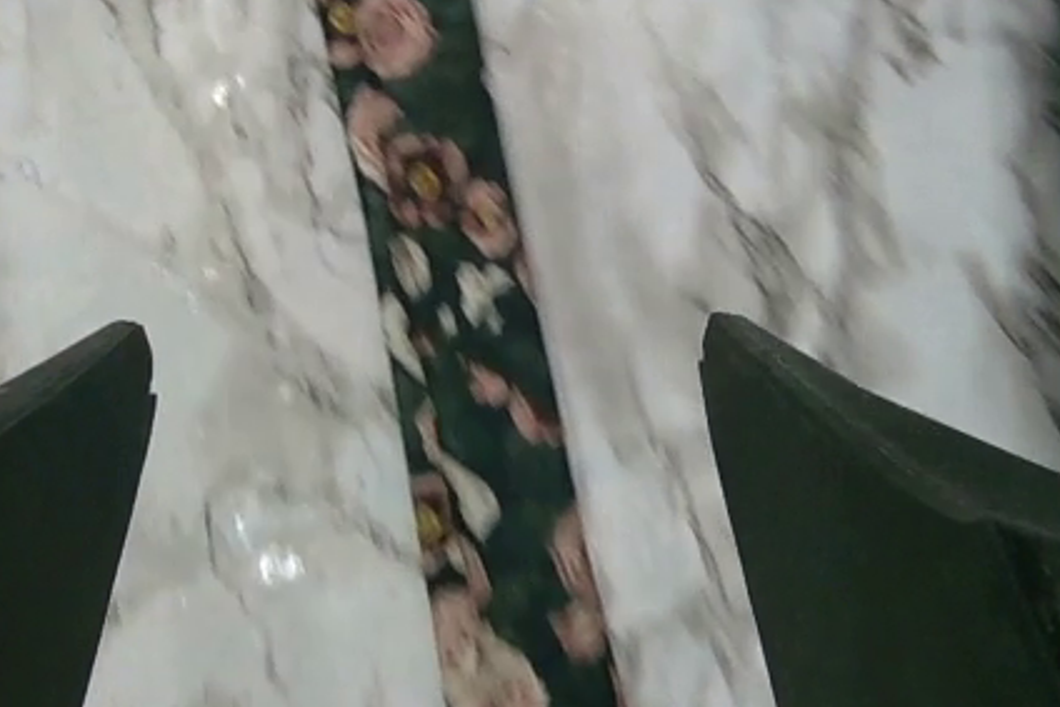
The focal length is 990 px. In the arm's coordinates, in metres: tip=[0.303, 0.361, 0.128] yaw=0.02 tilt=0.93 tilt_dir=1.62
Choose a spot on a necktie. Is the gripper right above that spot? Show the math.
Necktie: pixel (516, 608)
Where the gripper would land: (455, 313)
Gap right in the image: about 0.014 m
Gap up in the image: about -0.076 m
Image right, in the arm's axes = (cos(yaw), sin(yaw)) = (cos(0.02), sin(0.02)) = (1.000, 0.020)
Image up, in the arm's axes = (-sin(yaw), cos(yaw)) = (-0.020, 1.000)
Move = gap right * image right + gap up * image up = 0.014 * (1.000, 0.020) + (-0.076) * (-0.020, 1.000) = (0.016, -0.076) m
New position = tip + move = (0.303, 0.361) + (0.016, -0.076) = (0.319, 0.285) m
Distance to move = sqrt(0.016^2 + (-0.076)^2) = 0.078 m
Lined up (within 0.02 m)? 0.078 >= 0.02, so no
